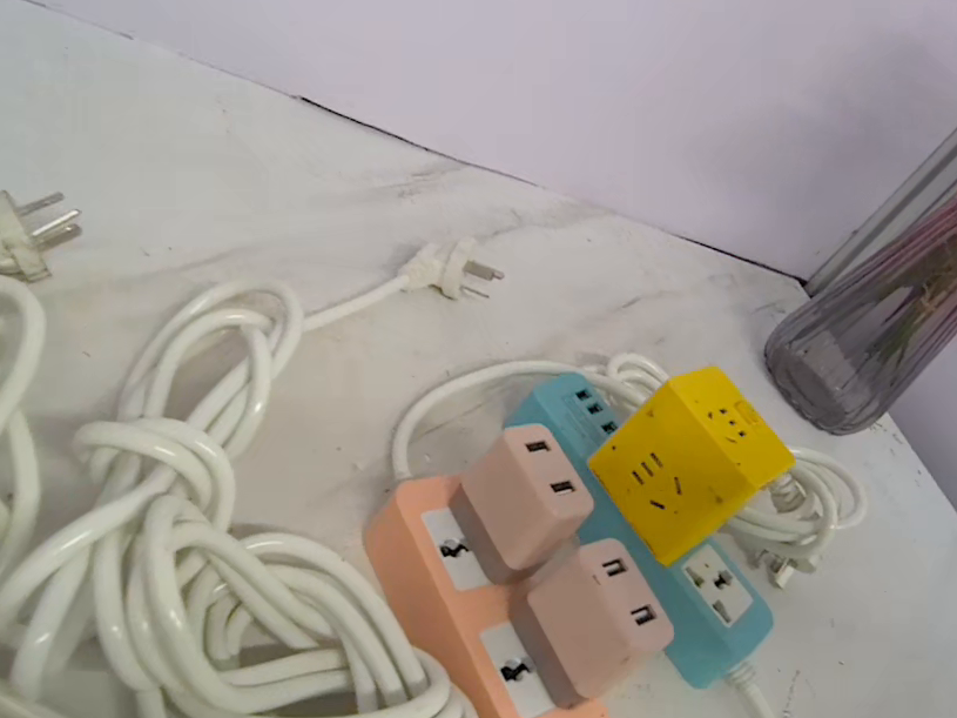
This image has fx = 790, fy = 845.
Q1. A scanner reads this picture one horizontal line at a time, beginning with the bottom line. Which of the plug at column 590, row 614 or the yellow cube socket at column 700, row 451 does it reach first?
A1. the plug

Q2. If the photo were rotated a quarter turn counterclockwise, would the yellow cube socket end up nearer the bottom or top?
A2. top

Q3. With y growing downward, would a filter keeping objects whose y is smaller than the y of the yellow cube socket keep the plug?
A3. no

